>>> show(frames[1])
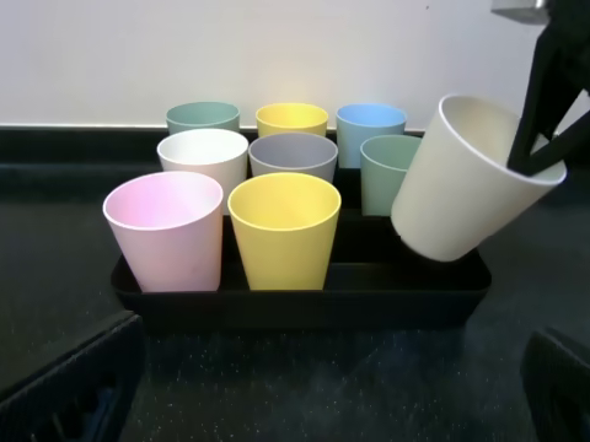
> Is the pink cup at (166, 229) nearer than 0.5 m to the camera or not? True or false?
True
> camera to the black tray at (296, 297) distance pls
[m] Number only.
0.258
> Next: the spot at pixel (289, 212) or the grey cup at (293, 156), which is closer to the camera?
spot at pixel (289, 212)
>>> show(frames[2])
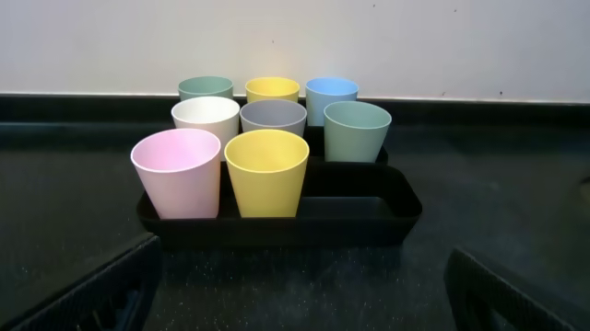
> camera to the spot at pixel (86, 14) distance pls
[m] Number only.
0.408
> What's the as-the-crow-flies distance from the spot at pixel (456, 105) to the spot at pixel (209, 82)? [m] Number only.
0.398
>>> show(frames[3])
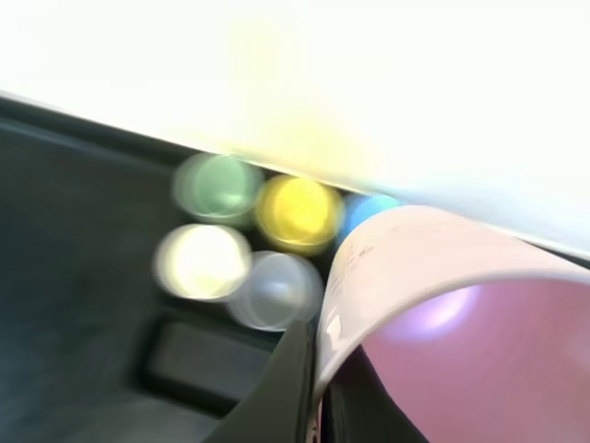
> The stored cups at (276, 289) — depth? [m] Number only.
0.393
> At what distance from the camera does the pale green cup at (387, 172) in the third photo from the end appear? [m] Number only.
0.309
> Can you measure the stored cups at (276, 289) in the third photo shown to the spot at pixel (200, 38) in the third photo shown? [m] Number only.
0.234
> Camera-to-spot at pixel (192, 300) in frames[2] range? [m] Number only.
0.234
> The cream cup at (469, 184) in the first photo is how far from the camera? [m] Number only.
0.191
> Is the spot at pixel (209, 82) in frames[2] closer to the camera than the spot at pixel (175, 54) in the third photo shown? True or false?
False
